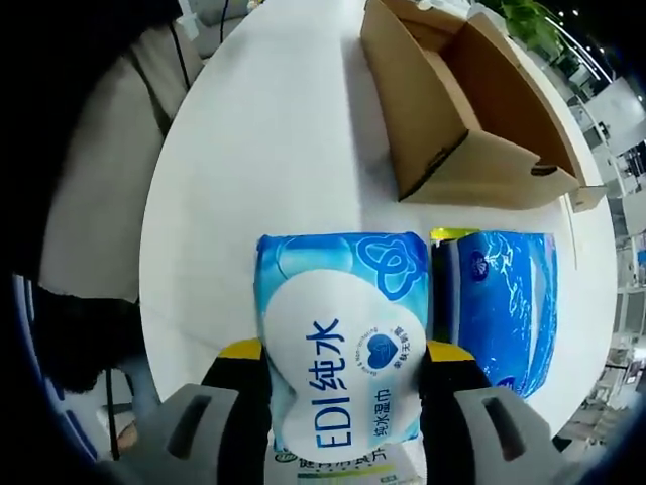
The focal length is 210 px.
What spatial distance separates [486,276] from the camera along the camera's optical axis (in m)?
0.103

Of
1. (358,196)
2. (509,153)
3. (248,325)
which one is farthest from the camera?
(358,196)

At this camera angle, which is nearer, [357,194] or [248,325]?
[248,325]

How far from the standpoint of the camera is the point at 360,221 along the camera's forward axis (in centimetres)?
15.4

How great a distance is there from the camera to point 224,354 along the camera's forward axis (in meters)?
0.077

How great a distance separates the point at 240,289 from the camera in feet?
0.458

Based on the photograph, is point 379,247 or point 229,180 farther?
point 229,180

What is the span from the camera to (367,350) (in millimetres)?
84

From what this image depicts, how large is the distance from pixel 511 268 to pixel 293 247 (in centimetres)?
12.8

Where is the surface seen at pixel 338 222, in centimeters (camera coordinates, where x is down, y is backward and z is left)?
(-1.7, -15.3, 0.1)

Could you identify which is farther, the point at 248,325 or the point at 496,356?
the point at 248,325

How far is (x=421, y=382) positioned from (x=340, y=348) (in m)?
0.045

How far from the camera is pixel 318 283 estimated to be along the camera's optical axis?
0.297ft

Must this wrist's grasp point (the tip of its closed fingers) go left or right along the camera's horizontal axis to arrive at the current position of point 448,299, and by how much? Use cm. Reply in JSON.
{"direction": "right", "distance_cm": 6.5}

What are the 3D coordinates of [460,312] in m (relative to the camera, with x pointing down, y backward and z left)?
(0.043, -0.117, -0.078)

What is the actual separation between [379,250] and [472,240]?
6.2 centimetres

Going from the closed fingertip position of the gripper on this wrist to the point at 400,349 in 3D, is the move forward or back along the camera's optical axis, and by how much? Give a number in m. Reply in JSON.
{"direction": "back", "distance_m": 0.042}

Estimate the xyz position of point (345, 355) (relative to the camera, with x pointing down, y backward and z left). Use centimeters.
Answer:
(4.6, -8.2, -0.2)

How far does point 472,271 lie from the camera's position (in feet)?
0.360

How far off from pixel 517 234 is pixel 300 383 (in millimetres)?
151

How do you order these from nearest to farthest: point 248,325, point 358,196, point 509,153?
point 509,153, point 248,325, point 358,196

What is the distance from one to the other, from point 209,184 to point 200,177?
1.5 centimetres

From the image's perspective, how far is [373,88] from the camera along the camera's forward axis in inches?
7.04

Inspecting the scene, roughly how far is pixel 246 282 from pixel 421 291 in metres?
0.115

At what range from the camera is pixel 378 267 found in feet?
0.329

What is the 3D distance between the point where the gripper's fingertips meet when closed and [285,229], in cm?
8.7

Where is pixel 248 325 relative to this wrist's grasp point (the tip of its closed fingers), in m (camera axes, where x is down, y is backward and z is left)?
(0.001, -0.008, 0.077)
